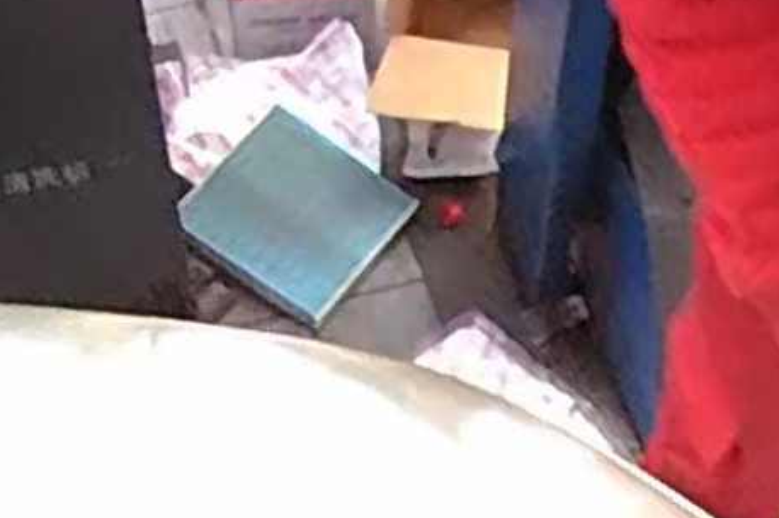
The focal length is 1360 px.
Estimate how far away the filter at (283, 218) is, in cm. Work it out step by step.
Opposite edges: (219, 162), (371, 269)
True size ~ 23.2 cm
Apparent size = sqrt((371 - 219)**2 + (269 - 162)**2) = 186 px
Distance = focal length * true size / apparent size = 1360 * 23.2 / 186 = 169.6 cm
